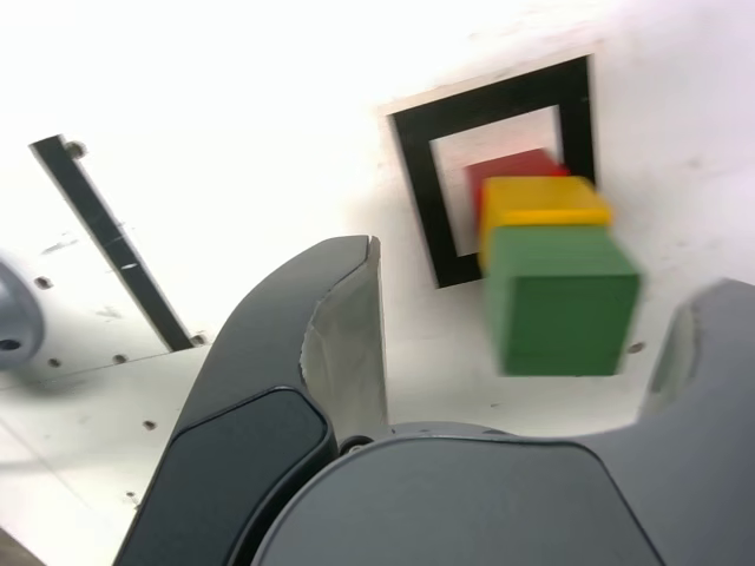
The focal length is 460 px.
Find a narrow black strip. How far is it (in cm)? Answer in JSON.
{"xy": [113, 243], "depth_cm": 27.7}
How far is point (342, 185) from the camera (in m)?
0.251
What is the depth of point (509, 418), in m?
0.338
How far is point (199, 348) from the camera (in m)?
0.316
